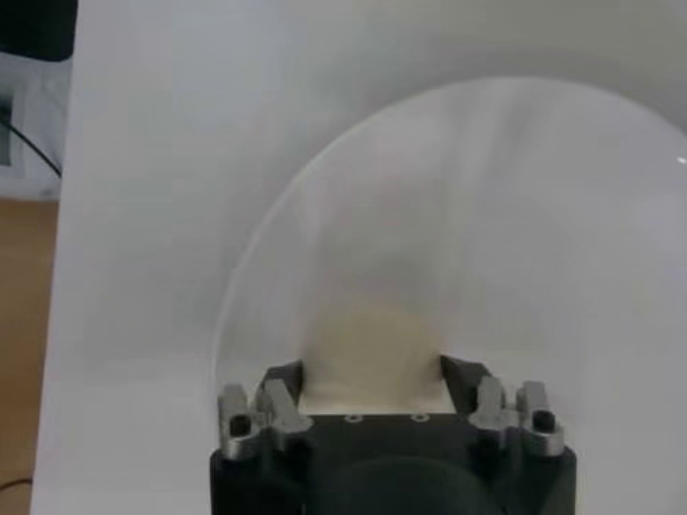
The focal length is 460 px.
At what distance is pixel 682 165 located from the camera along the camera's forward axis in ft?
0.77

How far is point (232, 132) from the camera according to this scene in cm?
24.3

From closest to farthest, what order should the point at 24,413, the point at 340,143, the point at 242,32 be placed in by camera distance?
the point at 340,143 → the point at 242,32 → the point at 24,413

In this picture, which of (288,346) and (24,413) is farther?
(24,413)

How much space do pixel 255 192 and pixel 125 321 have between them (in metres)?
0.10

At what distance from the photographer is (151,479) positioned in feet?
0.81

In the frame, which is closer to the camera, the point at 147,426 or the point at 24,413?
the point at 147,426

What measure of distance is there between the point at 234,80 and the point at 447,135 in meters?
0.11

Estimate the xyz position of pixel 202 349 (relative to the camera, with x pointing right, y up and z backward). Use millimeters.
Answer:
(-75, -49, -245)

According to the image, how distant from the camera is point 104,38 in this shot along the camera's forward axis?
0.24m

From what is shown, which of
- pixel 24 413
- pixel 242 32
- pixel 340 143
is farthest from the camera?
pixel 24 413

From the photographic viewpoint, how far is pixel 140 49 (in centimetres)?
23.8

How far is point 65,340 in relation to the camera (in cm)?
24.0

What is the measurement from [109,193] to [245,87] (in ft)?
0.29

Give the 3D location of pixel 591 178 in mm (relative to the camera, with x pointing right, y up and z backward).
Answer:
(133, 42, -244)

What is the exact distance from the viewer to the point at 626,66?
0.839 ft

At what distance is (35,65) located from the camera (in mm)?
721

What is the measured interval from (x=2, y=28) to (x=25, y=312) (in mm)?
580

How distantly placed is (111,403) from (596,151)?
11.31 inches

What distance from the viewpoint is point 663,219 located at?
0.25m

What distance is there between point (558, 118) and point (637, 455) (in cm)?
19.8

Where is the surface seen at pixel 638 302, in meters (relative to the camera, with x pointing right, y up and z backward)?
(0.168, -0.026, -0.256)

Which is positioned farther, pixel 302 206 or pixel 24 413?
pixel 24 413
